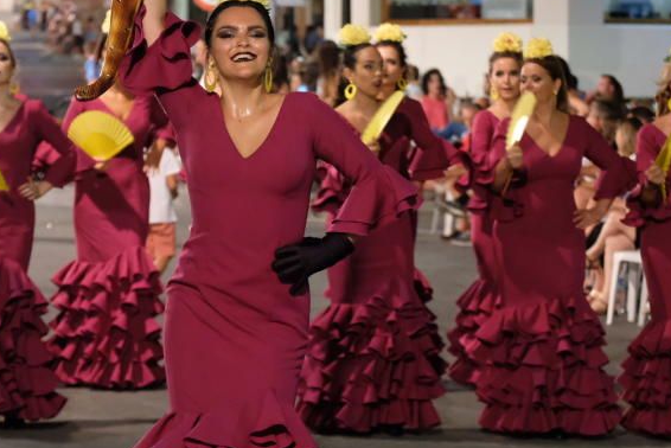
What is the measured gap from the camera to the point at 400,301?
36.3 ft

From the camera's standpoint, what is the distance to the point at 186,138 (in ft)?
22.9

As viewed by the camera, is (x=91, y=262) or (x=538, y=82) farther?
(x=91, y=262)

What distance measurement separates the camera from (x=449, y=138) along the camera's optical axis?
22575 millimetres

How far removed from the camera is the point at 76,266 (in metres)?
12.8

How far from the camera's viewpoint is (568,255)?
10.9 metres

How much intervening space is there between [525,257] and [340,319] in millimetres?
1042

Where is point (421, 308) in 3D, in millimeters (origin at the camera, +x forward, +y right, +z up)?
(11204, 470, -464)

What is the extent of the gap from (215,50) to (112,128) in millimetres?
5433

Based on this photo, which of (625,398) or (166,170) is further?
(166,170)

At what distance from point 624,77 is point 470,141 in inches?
644

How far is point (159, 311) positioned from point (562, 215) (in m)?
2.93

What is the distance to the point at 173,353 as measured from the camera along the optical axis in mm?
6954

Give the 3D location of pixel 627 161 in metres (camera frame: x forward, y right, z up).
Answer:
(10.99, 1.56, 0.33)

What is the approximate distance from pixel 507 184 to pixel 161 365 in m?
3.02

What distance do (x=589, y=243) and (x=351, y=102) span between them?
6531 millimetres

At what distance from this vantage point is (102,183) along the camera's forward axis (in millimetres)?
12911

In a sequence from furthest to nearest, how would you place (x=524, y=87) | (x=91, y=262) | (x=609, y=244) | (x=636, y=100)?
1. (x=636, y=100)
2. (x=609, y=244)
3. (x=91, y=262)
4. (x=524, y=87)

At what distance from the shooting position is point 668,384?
1087 centimetres

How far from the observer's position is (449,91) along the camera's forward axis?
25.4 metres

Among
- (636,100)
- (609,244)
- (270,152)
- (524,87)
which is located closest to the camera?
(270,152)

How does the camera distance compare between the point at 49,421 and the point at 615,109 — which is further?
the point at 615,109

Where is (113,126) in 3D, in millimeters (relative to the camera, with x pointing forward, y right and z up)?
(12316, -1340, 590)
